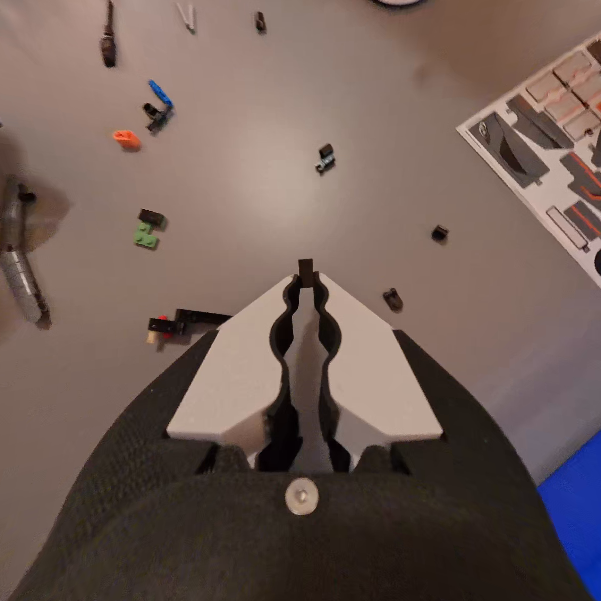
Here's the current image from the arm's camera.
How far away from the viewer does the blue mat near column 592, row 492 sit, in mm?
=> About 131mm.
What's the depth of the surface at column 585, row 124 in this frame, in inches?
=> Roughly 7.4in.
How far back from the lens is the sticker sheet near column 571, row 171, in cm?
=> The camera is 18.4cm from the sticker sheet near column 571, row 171.
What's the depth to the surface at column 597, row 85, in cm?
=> 19.1cm, roughly.
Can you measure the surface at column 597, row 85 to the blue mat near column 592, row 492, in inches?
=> Just about 10.1in.
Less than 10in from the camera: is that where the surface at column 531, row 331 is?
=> yes
